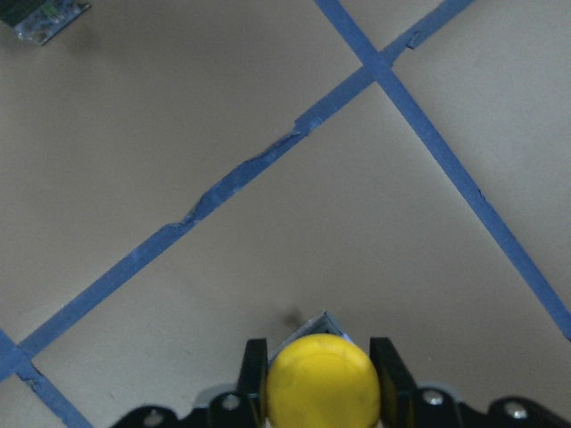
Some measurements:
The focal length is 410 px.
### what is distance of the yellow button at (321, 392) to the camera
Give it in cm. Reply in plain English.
The yellow button at (321, 392) lies at roughly 13.3 centimetres from the camera.

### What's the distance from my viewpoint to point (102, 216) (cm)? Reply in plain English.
The range from the camera to point (102, 216) is 20.8 centimetres.

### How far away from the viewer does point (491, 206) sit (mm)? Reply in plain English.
In camera coordinates, point (491, 206) has a depth of 223 millimetres.

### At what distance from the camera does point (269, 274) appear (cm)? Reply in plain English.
Point (269, 274) sits 21.7 centimetres from the camera.

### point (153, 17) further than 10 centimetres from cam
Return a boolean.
True

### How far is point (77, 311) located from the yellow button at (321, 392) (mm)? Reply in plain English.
Point (77, 311) and the yellow button at (321, 392) are 142 millimetres apart.

